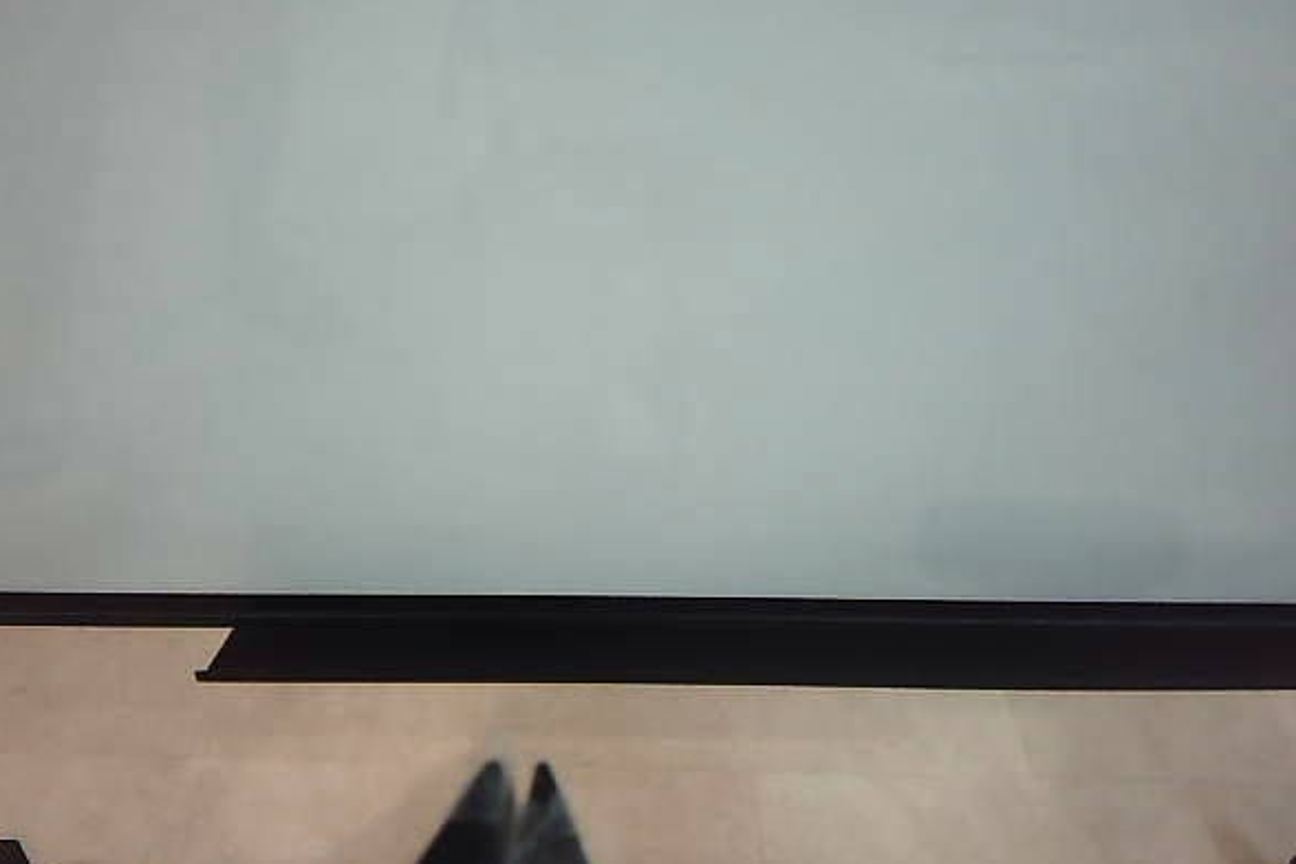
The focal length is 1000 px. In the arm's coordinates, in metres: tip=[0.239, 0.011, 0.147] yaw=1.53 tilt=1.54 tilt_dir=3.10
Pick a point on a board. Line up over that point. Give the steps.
Board: pixel (594, 223)
Going straight down, the gripper lands: below the picture
Offset right in the picture ~ -0.003 m
Offset up in the picture ~ 0.363 m
Picture right, in the arm's axes = (cos(yaw), sin(yaw)) = (cos(1.53), sin(1.53)) = (0.041, 0.999)
Picture up, in the arm's axes = (-sin(yaw), cos(yaw)) = (-0.999, 0.041)
Move = offset right * picture right + offset up * picture up = -0.003 * (0.041, 0.999) + 0.363 * (-0.999, 0.041) = (-0.363, 0.012) m
Goal = tip + move = (0.239, 0.011) + (-0.363, 0.012) = (-0.124, 0.023) m
Distance to move = sqrt((-0.363)**2 + 0.012**2) = 0.363 m
Lined up to begin with (within 0.02 m)? 0.363 >= 0.02, so no
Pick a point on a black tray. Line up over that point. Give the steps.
Black tray: pixel (746, 649)
Going straight down, the gripper lands: below the picture
Offset right in the picture ~ 0.071 m
Offset up in the picture ~ 0.309 m
Picture right, in the arm's axes = (cos(yaw), sin(yaw)) = (cos(1.53), sin(1.53)) = (0.041, 0.999)
Picture up, in the arm's axes = (-sin(yaw), cos(yaw)) = (-0.999, 0.041)
Move = offset right * picture right + offset up * picture up = 0.071 * (0.041, 0.999) + 0.309 * (-0.999, 0.041) = (-0.306, 0.084) m
Goal = tip + move = (0.239, 0.011) + (-0.306, 0.084) = (-0.067, 0.095) m
Distance to move = sqrt((-0.306)**2 + 0.084**2) = 0.317 m
Lined up to begin with (within 0.02 m)? 0.317 >= 0.02, so no
